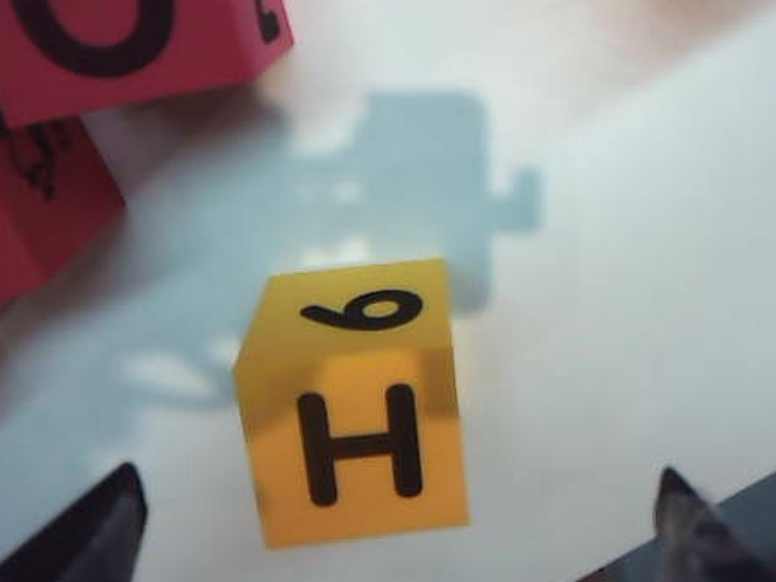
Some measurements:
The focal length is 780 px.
To shift a digital zoom from framing the yellow block at pixel (345, 361) to framing the pink block at pixel (6, 203), which horizontal direction must the view pan in the image, right or left? -> Left
Tap the pink block at pixel (6, 203) on its side nearest the yellow block at pixel (345, 361). Does it scoot left or right as the camera sees it? -> Left
If the photo were a map with north at the top, would the yellow block at pixel (345, 361) be north of the pink block at pixel (6, 203)? -> No
